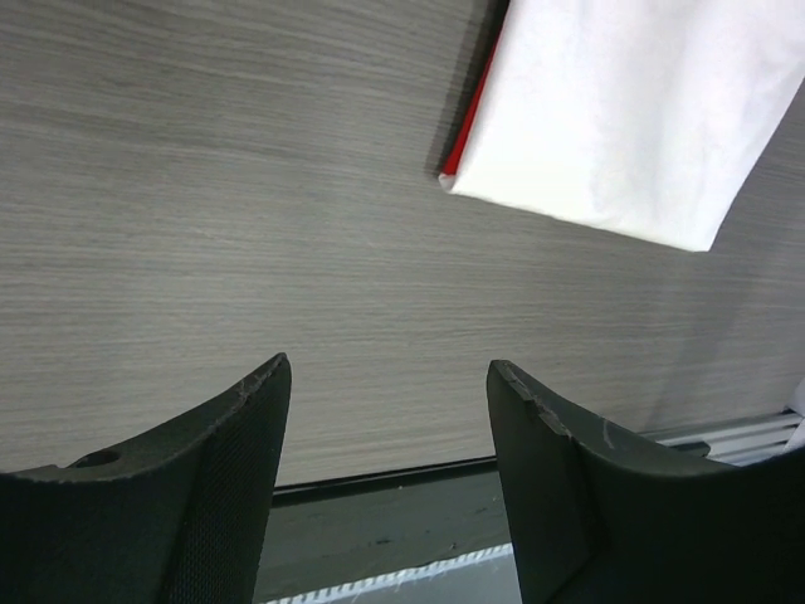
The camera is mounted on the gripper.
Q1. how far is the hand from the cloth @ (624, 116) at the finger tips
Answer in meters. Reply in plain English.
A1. Measured from the fingertips, the cloth @ (624, 116) is 0.247 meters away.

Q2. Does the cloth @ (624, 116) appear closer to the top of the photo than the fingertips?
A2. Yes.

